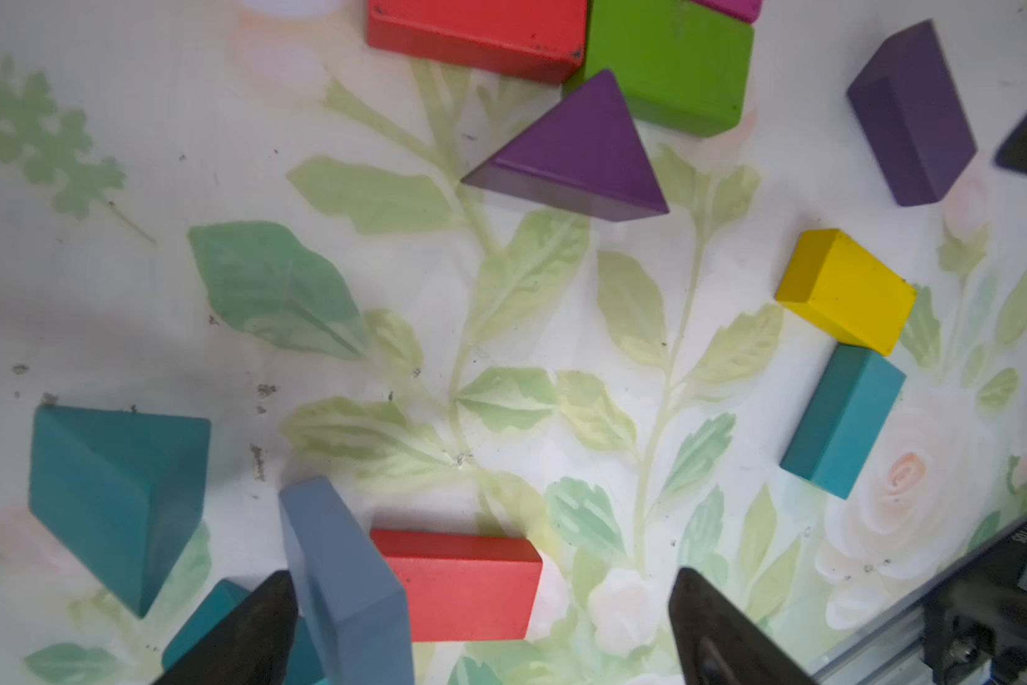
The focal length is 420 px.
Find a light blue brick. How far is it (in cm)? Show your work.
Pixel: (842, 422)
Endpoints: (812, 482), (876, 352)
Apparent span = √((876 - 812)² + (482 - 352)²) = 145 px
Actual span ≈ 6.0 cm
Depth = focal length × actual span / apparent span = 420 × 6.0 / 145 = 17.4 cm
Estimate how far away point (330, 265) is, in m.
0.12
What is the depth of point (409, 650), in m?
0.10
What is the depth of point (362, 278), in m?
0.13
